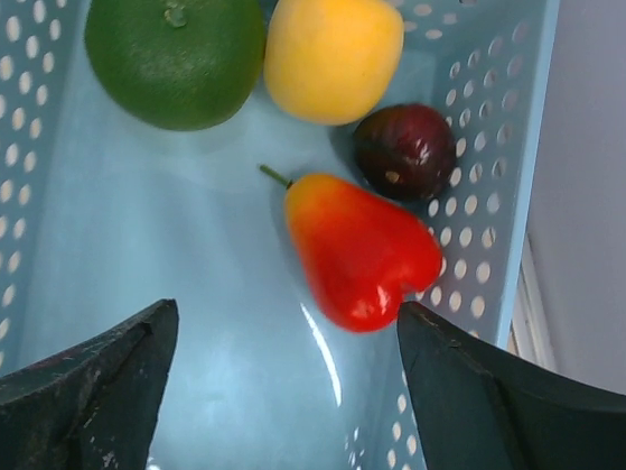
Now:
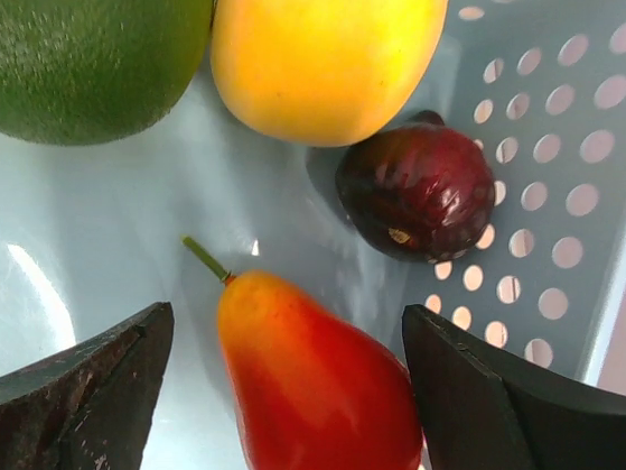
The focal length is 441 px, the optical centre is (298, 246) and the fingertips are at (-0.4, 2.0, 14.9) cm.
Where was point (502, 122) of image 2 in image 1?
[461, 101]
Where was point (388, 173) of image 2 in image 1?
[379, 135]
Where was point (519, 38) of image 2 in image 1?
[466, 46]
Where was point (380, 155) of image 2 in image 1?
[374, 125]
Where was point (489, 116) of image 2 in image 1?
[454, 99]
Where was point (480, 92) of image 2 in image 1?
[449, 85]
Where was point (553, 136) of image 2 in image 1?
[488, 101]
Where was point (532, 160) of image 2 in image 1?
[478, 119]
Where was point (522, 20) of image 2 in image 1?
[465, 33]
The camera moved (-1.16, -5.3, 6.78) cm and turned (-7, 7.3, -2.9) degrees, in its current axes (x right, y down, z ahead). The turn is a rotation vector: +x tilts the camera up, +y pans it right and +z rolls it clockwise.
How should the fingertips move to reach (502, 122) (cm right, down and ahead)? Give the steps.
Same point in image 1: (461, 101)
Lens distortion: small
With the camera's turn undone = (461, 101) rotated by (7, -7.3, 2.9) degrees = (414, 53)
Disparity in x = 414 - 502 = -88 px
Pixels from centre = 414 - 298 = 116 px
Depth = (focal length * move right - pixels from centre * move ahead) / disparity = (441 * (-1.16) - 116 * 6.78) / (-88) = (-511.56 - 786.48) / (-88) = -1298.04 / (-88) = 14.8 cm
Right of the camera = (x - centre x) * depth / focal length = (502 - 298) * 14.8 / 441 = 6.8 cm
Down from the camera = (y - centre y) * depth / focal length = (122 - 246) * 14.8 / 441 = -4.2 cm
From the fingertips = (right, down, depth) - fingertips = (6.8, -4.2, 14.8) - (-0.4, 2.0, 14.9) = (7.2, -6.2, -0.1) cm
Would closing now pinch that exact spot? no
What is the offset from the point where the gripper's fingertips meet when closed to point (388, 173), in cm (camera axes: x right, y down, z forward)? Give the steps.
Same point in image 1: (379, 135)
Lens distortion: small
With the camera's turn undone = (379, 135) rotated by (7, -7.3, 2.9) degrees = (331, 81)
Disparity in y = 81 - 173 = -92 px
Pixels from centre = 81 - 246 = -165 px
Depth = (focal length * move down - pixels from centre * move ahead) / disparity = (441 * (-5.3) - (-165) * 6.78) / (-92) = (-2337.3 - (-1118.7)) / (-92) = -1218.6 / (-92) = 13.2 cm
Right of the camera = (x - centre x) * depth / focal length = (388 - 298) * 13.2 / 441 = 2.7 cm
Down from the camera = (y - centre y) * depth / focal length = (173 - 246) * 13.2 / 441 = -2.2 cm
From the fingertips = (right, down, depth) - fingertips = (2.7, -2.2, 13.2) - (-0.4, 2.0, 14.9) = (3.1, -4.2, -1.7) cm
Would closing now pinch that exact spot? no
